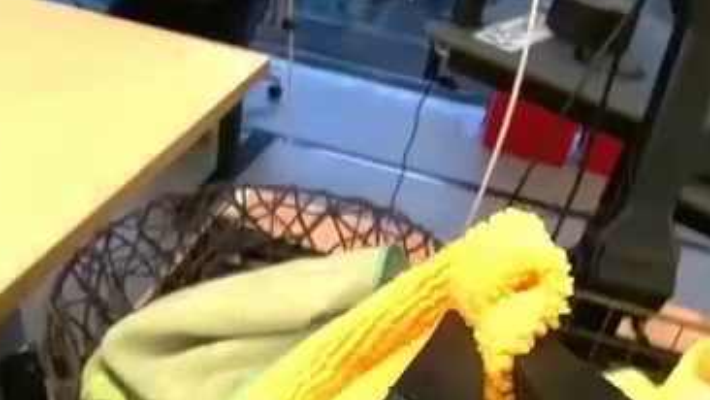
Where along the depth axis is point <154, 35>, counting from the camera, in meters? 1.065 meters
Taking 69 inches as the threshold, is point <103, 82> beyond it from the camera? no
